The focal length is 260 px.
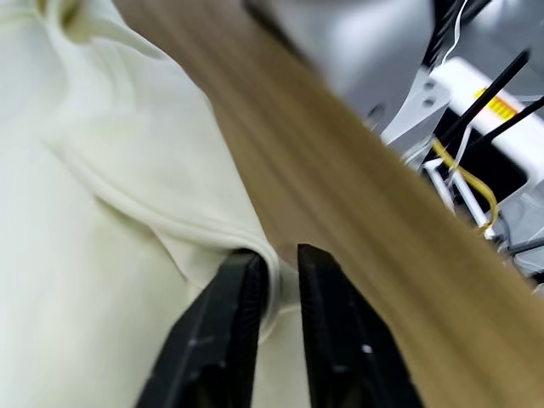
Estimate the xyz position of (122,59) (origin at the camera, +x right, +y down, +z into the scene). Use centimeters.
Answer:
(-7.7, -8.2, 13.0)

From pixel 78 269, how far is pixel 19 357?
0.04 meters

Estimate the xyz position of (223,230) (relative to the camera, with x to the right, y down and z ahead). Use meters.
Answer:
(-0.020, 0.003, 0.095)

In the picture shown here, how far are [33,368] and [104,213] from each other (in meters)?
0.06

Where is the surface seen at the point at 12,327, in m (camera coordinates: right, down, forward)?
(-0.106, 0.043, 0.101)

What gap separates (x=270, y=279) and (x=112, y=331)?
6.7 cm

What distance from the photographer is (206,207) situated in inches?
3.95

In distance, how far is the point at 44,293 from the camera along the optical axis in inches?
4.19

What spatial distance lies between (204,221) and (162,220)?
0.055ft

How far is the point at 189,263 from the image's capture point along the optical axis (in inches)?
3.82

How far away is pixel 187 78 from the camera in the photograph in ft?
0.43

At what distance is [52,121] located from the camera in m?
0.13

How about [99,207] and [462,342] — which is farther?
[99,207]

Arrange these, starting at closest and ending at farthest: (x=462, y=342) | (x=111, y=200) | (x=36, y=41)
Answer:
(x=462, y=342) → (x=111, y=200) → (x=36, y=41)

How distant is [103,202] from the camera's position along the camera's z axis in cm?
11.1

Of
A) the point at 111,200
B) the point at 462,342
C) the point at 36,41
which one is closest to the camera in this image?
the point at 462,342

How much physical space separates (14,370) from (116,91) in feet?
0.42

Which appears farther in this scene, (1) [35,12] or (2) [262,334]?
(1) [35,12]

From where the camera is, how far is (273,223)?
0.336ft

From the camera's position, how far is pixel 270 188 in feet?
0.36

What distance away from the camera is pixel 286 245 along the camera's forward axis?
0.10m

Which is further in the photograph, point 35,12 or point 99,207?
point 35,12
